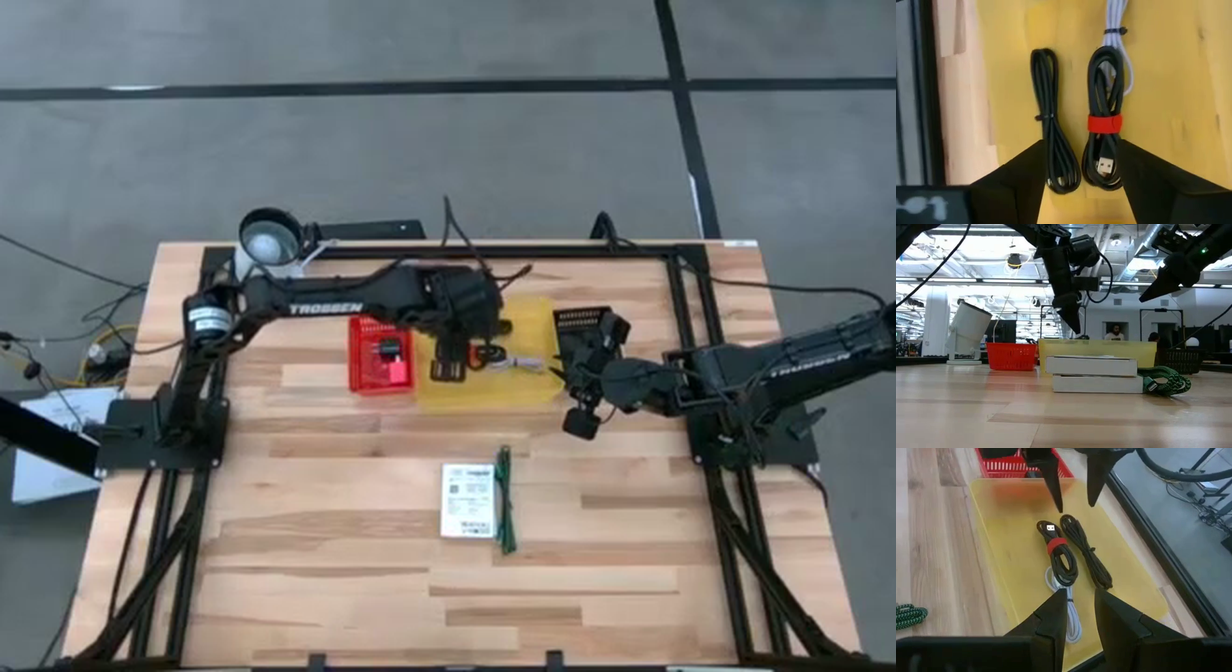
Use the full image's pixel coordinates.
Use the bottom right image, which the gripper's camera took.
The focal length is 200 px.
(1) fingers to the red strap located at (1056,544) how far
(in centimetres)
Solution: 18.7 cm
